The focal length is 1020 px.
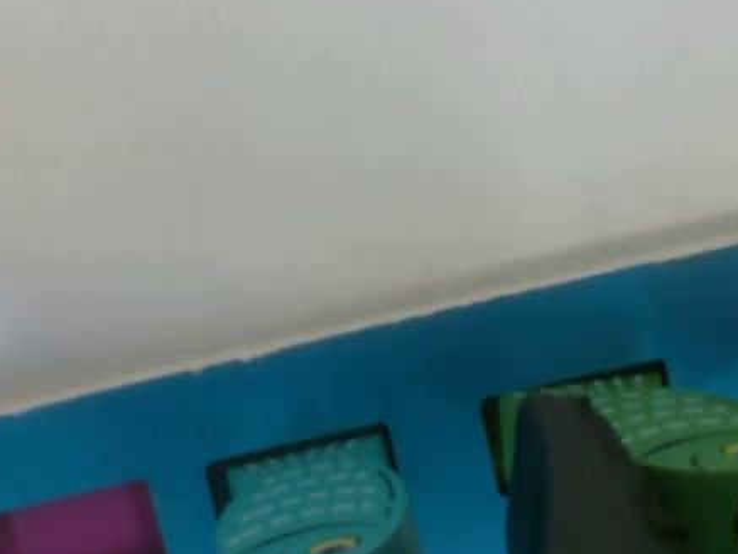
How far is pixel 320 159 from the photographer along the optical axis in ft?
0.449

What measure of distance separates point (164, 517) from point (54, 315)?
0.031m

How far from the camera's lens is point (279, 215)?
0.138 meters

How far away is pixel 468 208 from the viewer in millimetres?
139

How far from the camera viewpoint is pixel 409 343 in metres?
0.134

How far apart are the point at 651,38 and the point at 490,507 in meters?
0.065

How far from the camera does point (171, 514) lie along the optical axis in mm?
136

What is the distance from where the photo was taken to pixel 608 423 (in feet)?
0.356

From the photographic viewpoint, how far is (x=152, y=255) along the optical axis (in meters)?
0.138

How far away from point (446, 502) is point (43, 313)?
0.197ft

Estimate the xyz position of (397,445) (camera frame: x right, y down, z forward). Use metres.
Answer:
(0.004, 0.022, 0.136)

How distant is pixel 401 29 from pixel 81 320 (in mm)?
58

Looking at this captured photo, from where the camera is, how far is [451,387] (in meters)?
0.135

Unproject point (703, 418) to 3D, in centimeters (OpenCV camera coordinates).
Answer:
(3.7, 1.6, 11.7)

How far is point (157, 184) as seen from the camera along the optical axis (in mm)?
136

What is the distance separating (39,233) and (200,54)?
1.28 inches

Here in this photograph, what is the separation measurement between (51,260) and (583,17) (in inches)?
3.06

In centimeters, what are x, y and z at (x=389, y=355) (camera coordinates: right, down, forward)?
(0.3, 1.0, 13.4)
